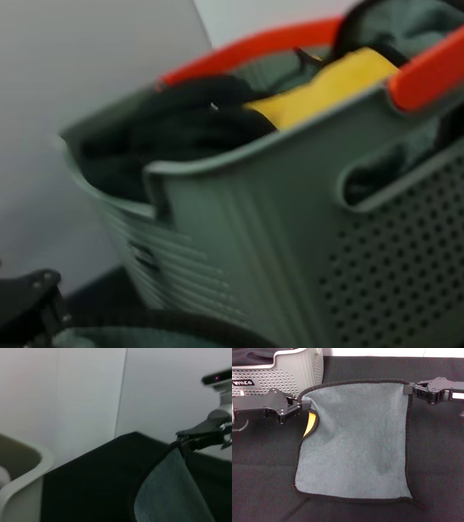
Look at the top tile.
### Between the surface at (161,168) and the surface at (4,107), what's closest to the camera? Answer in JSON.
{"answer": "surface at (161,168)"}

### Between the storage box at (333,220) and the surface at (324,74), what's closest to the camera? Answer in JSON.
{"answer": "storage box at (333,220)"}

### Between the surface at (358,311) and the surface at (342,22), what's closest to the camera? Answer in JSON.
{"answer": "surface at (358,311)"}

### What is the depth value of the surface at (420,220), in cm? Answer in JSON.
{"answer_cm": 47.5}

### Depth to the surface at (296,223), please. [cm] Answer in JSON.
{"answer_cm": 43.4}

